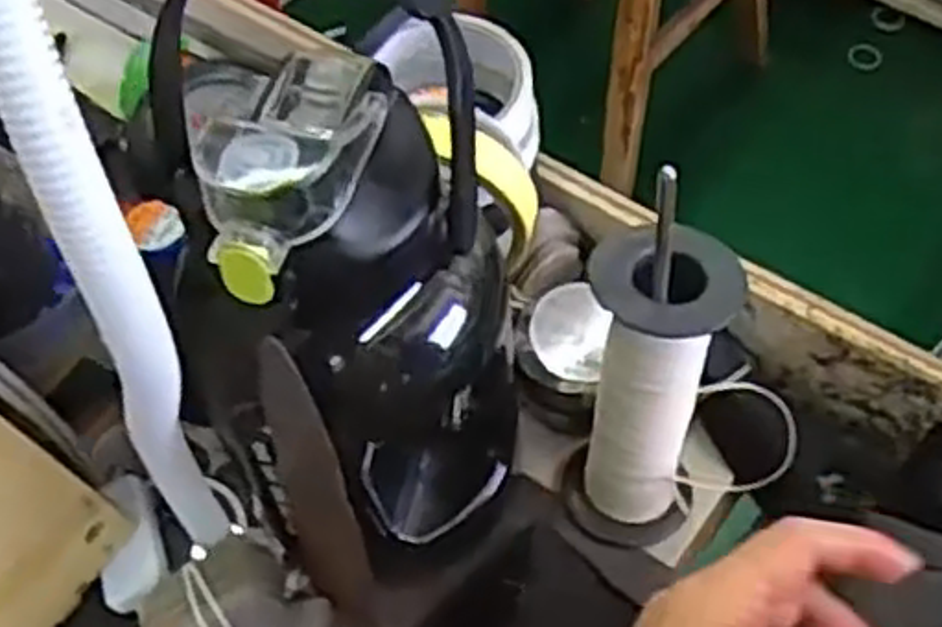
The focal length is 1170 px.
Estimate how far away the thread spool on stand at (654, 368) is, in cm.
46.8
